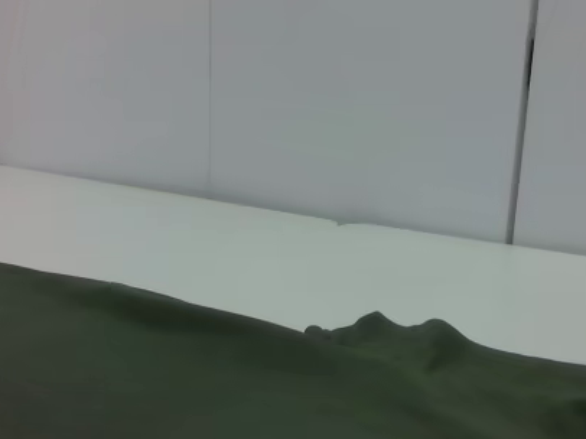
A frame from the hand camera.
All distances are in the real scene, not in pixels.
What's the straight distance from the point at (507, 104) over to the point at (67, 358)?
Answer: ~51.8 centimetres
What's the straight distance from the point at (452, 74) over to the point at (237, 189)?
Answer: ~29.5 centimetres
What's the straight distance from the point at (572, 334) over to the point at (175, 279)?
Answer: ~31.4 centimetres
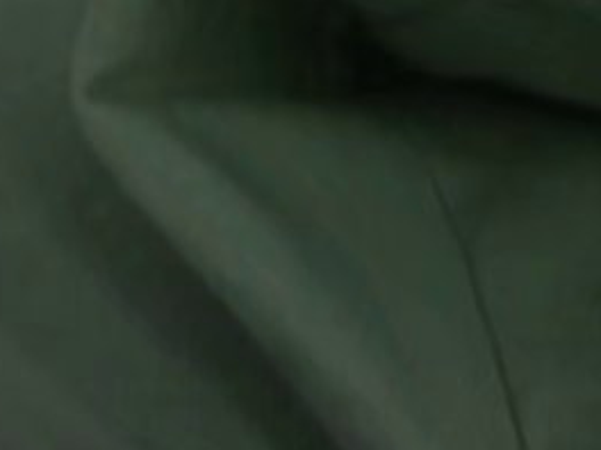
What's the straight distance from the point at (128, 371) over to the point at (390, 357)?
Answer: ~4.4 centimetres
What's the straight distance from the point at (92, 92) over to the point at (401, 264)?
Answer: ~6.9 centimetres
What's the straight distance from the point at (292, 185) over to the point at (171, 444)?
Answer: ~5.5 centimetres
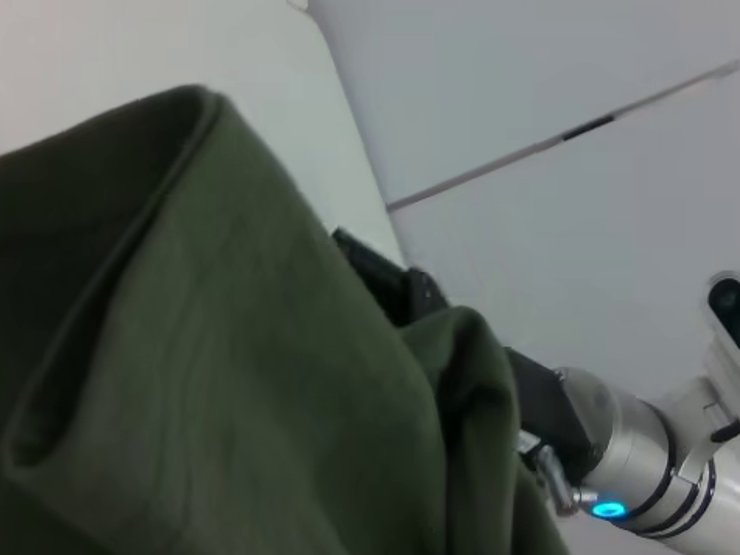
What's the straight distance from the point at (174, 0) over to the point at (187, 8)?
Answer: ~1.3 centimetres
What's the straight distance from the point at (658, 502) over to the point at (549, 6)?
Answer: ~45.7 centimetres
What's the straight distance from the point at (167, 72) over to the point at (401, 223)?
Answer: ~32.9 centimetres
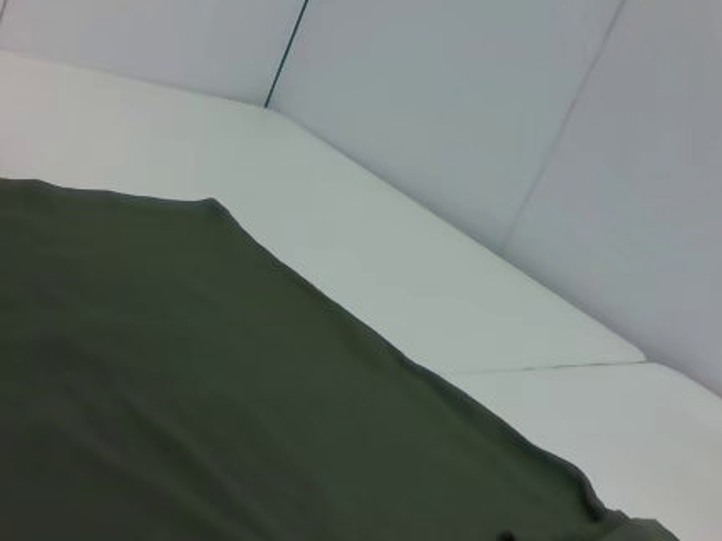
What's the straight distance from the point at (687, 498) over to the point at (644, 129)?
Answer: ~40.4 centimetres
What's the straight distance from the point at (562, 131) over to the point at (526, 493)?
Answer: ~52.2 centimetres
What's the straight distance from the point at (582, 62) over to the point at (399, 84)?
Answer: ~21.4 centimetres
